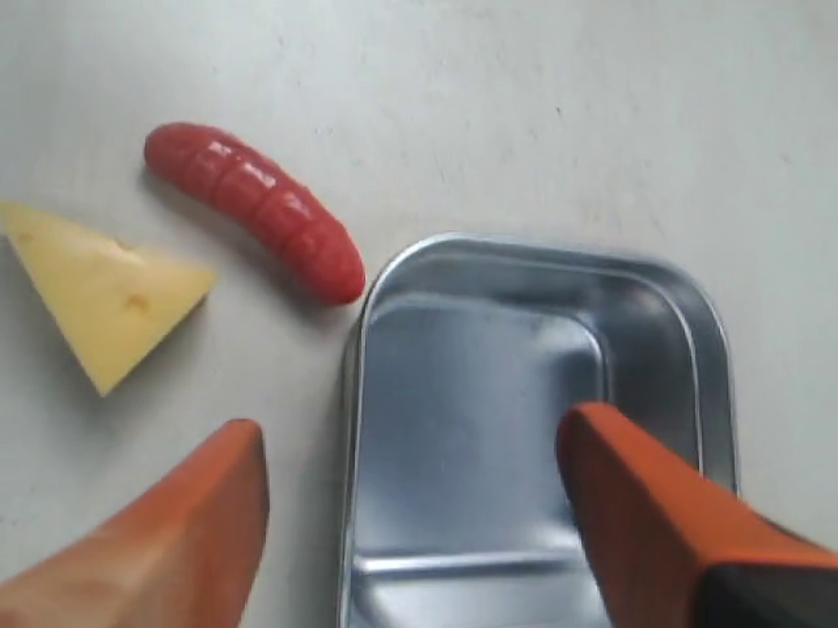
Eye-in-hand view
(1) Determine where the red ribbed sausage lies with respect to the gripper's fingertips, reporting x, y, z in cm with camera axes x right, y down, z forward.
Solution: [-6.0, -6.1, 11.4]
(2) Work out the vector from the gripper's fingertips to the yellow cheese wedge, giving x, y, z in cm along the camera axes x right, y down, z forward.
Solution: [-10.1, -3.3, 8.2]
